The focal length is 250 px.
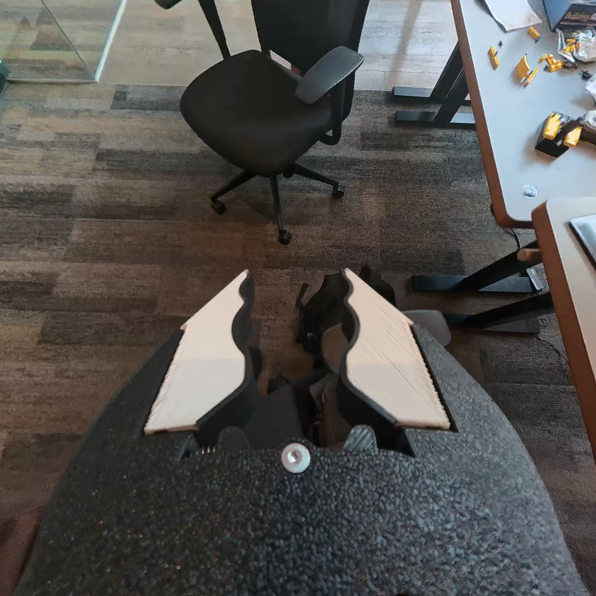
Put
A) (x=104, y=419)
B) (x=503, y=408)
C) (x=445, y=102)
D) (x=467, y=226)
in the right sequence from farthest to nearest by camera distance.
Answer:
(x=445, y=102) > (x=467, y=226) > (x=503, y=408) > (x=104, y=419)

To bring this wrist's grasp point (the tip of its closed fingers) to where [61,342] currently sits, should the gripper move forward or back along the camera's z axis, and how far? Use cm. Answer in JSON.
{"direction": "forward", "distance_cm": 98.2}

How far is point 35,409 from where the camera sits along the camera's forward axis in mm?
1056

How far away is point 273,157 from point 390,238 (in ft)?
2.42

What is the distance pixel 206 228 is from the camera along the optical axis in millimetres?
1300

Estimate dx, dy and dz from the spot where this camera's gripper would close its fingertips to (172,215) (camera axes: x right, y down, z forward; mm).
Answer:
(-664, -420, 1168)

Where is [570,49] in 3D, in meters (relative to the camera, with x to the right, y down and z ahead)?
(0.746, -0.682, 0.686)

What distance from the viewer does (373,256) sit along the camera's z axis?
126.6 cm

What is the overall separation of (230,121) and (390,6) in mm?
1939

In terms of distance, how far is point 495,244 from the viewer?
4.234ft

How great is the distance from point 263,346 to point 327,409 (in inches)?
25.34

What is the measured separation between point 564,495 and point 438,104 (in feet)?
6.78

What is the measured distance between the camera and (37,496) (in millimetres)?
971

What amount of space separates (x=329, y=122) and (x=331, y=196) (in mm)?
460

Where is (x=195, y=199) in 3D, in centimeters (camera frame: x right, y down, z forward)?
(-55.3, -53.1, 134.8)

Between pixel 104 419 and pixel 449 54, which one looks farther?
pixel 449 54

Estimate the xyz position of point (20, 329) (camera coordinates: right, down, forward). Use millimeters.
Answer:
(-1273, 145, 1149)

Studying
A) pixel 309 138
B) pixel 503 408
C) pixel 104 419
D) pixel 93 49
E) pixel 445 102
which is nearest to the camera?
pixel 104 419

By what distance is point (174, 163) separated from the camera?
4.631 feet

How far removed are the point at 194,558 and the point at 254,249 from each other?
50.43 inches

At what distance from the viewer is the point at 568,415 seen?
3.501 ft

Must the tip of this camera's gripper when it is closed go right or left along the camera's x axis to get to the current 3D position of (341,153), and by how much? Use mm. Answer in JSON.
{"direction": "right", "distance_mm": 250}

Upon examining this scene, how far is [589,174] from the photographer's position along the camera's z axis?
58.7 centimetres

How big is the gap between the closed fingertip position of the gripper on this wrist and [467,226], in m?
1.51

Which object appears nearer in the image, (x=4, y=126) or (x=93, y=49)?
(x=4, y=126)

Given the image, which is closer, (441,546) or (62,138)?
(441,546)

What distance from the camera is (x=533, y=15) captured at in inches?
28.93
